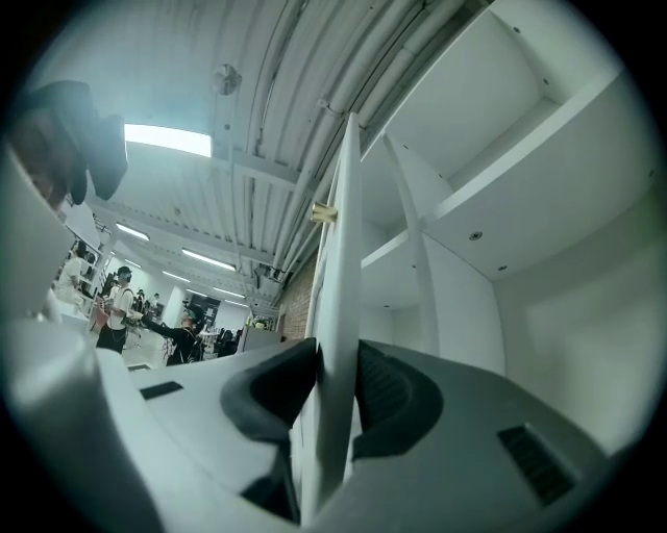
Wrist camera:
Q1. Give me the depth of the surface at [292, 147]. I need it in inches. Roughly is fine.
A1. roughly 45 in

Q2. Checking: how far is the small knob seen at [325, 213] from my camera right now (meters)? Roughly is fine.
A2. roughly 0.12 m

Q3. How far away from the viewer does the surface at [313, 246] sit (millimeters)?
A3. roughly 1935 mm

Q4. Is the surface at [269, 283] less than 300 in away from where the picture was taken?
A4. yep

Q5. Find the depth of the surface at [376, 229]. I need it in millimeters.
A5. roughly 546 mm

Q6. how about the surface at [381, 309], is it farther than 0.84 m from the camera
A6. nope

